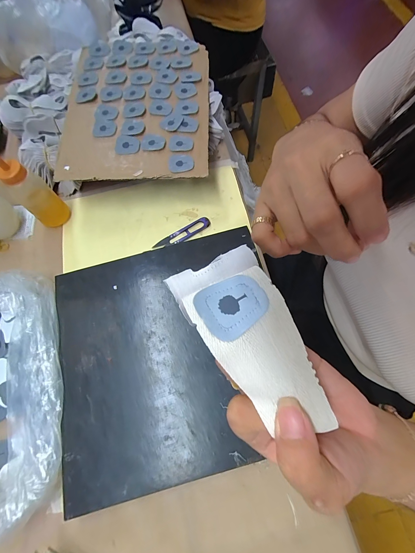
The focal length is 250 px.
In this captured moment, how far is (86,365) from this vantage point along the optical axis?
330mm

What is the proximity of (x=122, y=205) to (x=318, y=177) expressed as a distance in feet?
1.214

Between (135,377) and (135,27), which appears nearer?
(135,377)

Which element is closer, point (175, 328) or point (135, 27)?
point (175, 328)

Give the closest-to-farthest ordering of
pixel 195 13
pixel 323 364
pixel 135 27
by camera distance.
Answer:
pixel 323 364, pixel 135 27, pixel 195 13

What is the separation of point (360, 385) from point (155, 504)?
30.8cm

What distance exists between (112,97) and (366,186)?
48.2 cm

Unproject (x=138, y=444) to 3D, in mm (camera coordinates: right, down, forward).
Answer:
(-83, 201, 297)

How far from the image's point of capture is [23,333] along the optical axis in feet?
1.077

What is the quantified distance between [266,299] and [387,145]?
0.190 m

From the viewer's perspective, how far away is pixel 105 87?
0.442m

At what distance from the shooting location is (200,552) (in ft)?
0.921

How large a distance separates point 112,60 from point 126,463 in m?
0.647

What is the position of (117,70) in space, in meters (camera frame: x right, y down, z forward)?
(-0.166, -0.377, 0.455)

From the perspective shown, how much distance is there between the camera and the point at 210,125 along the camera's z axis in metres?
0.437

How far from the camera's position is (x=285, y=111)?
1.673 m

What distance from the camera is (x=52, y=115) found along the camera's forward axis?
18.70 inches

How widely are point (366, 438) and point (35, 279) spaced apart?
435 millimetres

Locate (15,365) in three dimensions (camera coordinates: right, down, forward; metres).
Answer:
(-0.252, 0.116, 0.327)

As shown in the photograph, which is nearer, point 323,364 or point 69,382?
point 323,364

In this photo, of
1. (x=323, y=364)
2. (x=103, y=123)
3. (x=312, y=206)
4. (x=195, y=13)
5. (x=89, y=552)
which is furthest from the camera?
(x=195, y=13)

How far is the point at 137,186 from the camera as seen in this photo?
45.2cm

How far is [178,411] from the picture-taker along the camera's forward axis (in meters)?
0.307
